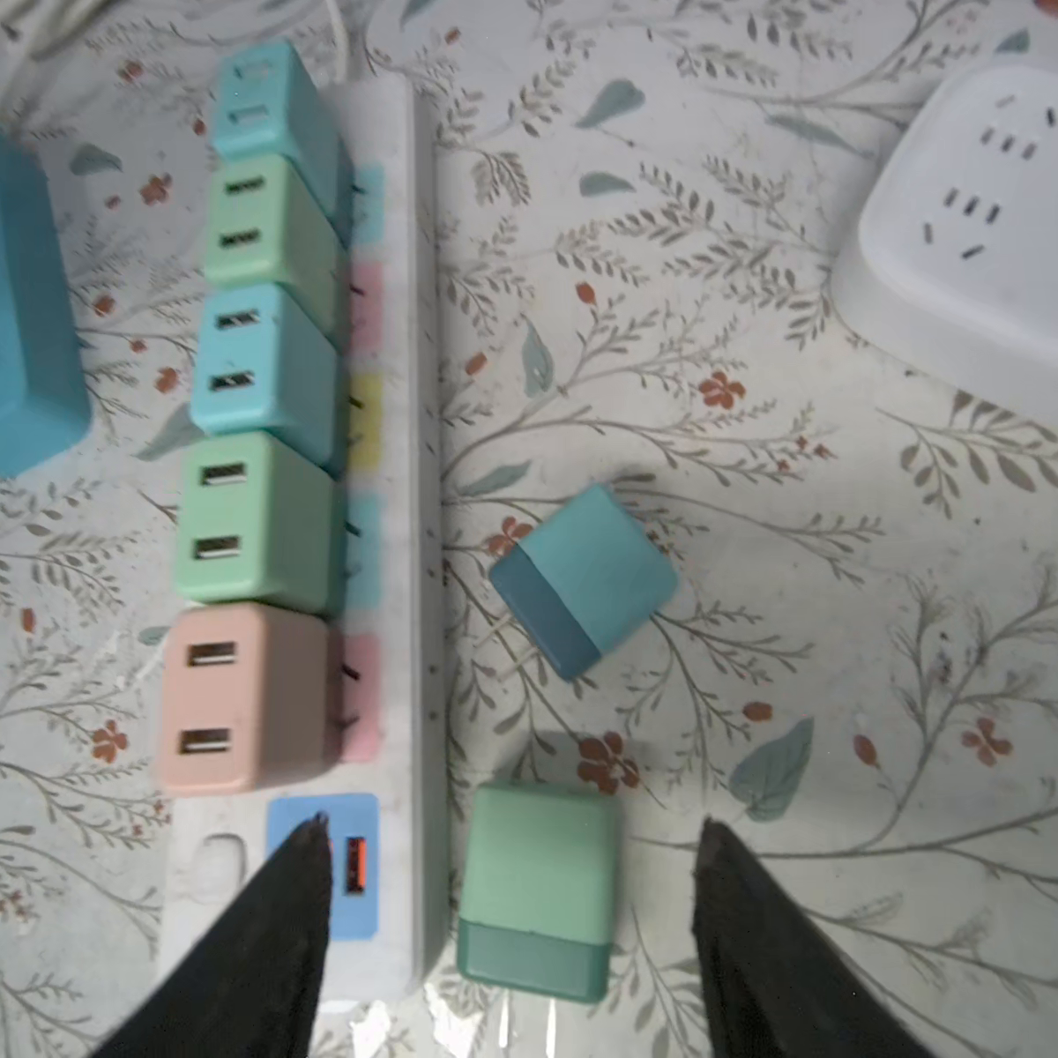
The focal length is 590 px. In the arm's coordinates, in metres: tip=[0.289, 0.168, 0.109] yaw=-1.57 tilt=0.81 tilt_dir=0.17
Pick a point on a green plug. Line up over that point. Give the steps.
Green plug: at (537, 890)
Going straight down, the gripper lands at: (552, 800)
Offset right in the picture ~ -0.005 m
Offset up in the picture ~ -0.020 m
Picture right, in the arm's axes = (cos(yaw), sin(yaw)) = (cos(-1.57), sin(-1.57)) = (0.001, -1.000)
Picture up, in the arm's axes = (-sin(yaw), cos(yaw)) = (1.000, 0.001)
Move = offset right * picture right + offset up * picture up = -0.005 * (0.001, -1.000) + (-0.020) * (1.000, 0.001) = (-0.020, 0.005) m
Goal = tip + move = (0.289, 0.168) + (-0.020, 0.005) = (0.269, 0.173) m
Length of the move = sqrt((-0.020)**2 + 0.005**2) = 0.021 m
Lined up to begin with (within 0.02 m)? 0.021 >= 0.02, so no
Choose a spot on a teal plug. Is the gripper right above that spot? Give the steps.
Teal plug: at (584, 580)
Going straight down, the gripper lands at: (552, 800)
Offset right in the picture ~ 0.011 m
Offset up in the picture ~ 0.057 m
Picture right, in the arm's axes = (cos(yaw), sin(yaw)) = (cos(-1.57), sin(-1.57)) = (0.001, -1.000)
Picture up, in the arm's axes = (-sin(yaw), cos(yaw)) = (1.000, 0.001)
Move = offset right * picture right + offset up * picture up = 0.011 * (0.001, -1.000) + 0.057 * (1.000, 0.001) = (0.057, -0.011) m
Goal = tip + move = (0.289, 0.168) + (0.057, -0.011) = (0.346, 0.157) m
Length of the move = sqrt(0.057**2 + (-0.011)**2) = 0.058 m
Lined up (within 0.02 m)? 0.058 >= 0.02, so no
